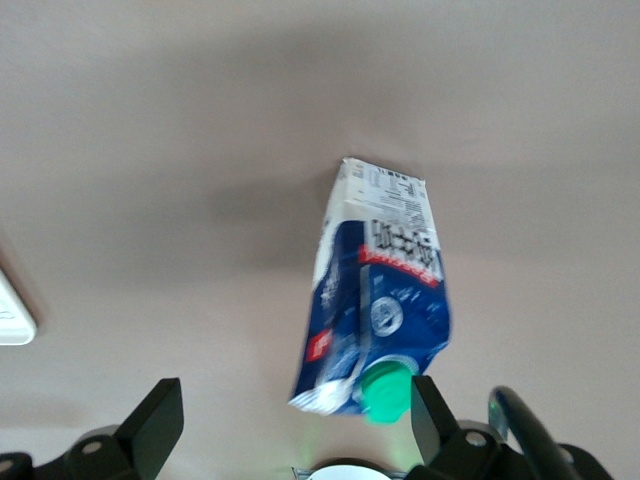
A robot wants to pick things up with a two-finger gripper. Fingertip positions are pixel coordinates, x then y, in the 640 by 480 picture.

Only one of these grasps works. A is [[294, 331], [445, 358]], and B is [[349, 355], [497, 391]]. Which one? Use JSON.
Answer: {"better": "A", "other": "finger_hits_object"}

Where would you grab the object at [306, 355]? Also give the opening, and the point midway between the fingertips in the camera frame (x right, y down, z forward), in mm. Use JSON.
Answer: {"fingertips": [[298, 313], [455, 353]], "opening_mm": 90, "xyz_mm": [30, 50, 211]}

